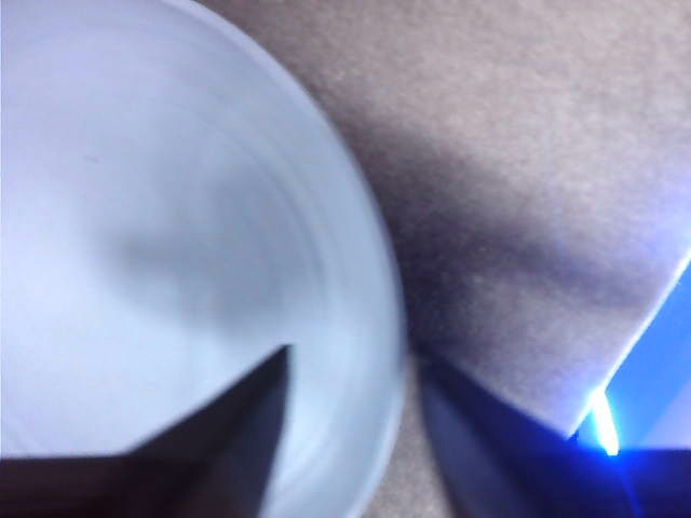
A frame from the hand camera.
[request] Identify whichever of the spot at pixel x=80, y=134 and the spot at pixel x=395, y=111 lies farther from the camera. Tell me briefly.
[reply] The spot at pixel x=80, y=134, I'd say.
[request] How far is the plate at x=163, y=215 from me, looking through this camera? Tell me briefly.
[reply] 16.4 cm.
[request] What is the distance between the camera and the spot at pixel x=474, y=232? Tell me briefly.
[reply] Somewhere near 14.3 cm.
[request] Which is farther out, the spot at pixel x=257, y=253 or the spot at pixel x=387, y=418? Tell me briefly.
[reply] The spot at pixel x=257, y=253, by depth.
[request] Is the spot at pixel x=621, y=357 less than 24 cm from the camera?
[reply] yep
